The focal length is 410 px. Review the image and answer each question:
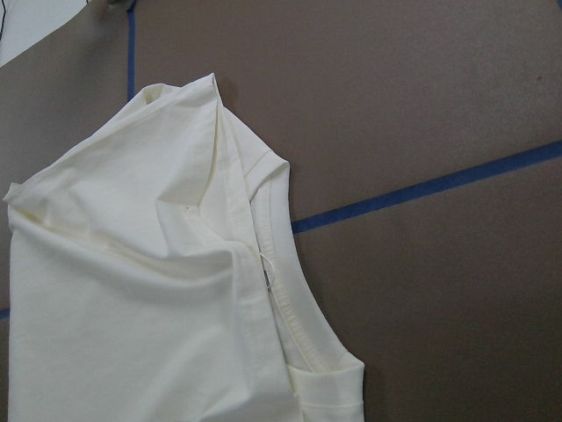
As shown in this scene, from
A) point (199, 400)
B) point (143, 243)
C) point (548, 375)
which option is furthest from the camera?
point (143, 243)

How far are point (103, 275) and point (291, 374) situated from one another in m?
0.216

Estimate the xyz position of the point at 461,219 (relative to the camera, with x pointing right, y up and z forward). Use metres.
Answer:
(0.116, -0.006, 0.263)

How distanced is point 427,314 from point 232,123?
0.237 meters

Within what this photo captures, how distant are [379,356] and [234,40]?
0.327 m

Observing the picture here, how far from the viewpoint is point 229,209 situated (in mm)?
351

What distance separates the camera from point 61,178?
45.7cm

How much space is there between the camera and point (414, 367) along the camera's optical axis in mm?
250

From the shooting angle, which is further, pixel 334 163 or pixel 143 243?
pixel 143 243

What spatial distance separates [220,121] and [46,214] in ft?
0.791

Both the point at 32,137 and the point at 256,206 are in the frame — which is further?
the point at 32,137

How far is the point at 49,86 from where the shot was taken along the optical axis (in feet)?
1.814

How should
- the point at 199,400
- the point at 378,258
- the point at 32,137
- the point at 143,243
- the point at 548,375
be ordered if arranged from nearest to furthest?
the point at 548,375, the point at 378,258, the point at 199,400, the point at 143,243, the point at 32,137

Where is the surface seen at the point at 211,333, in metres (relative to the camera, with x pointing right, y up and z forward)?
(-0.056, -0.098, 0.320)

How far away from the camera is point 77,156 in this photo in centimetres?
44.5

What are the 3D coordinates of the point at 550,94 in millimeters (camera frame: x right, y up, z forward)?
(173, 74, 261)

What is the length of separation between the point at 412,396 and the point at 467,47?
9.58 inches

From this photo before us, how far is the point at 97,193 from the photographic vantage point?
1.426 ft

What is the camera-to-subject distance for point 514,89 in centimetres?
27.3

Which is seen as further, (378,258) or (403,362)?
(378,258)

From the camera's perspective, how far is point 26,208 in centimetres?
47.1

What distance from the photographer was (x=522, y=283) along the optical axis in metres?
0.237

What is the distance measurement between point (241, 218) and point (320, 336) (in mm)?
116
